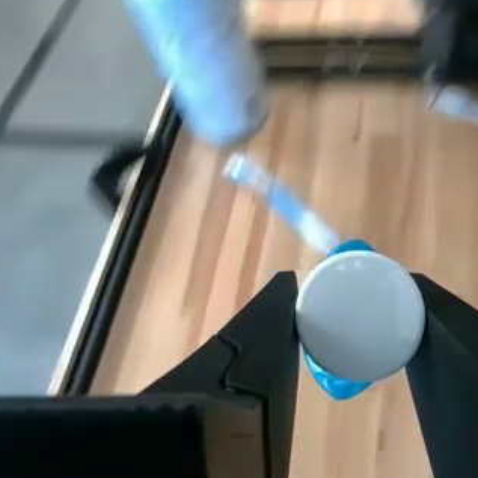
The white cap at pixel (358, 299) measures 2.3 centimetres across.
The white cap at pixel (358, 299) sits 8.5 centimetres from the camera.
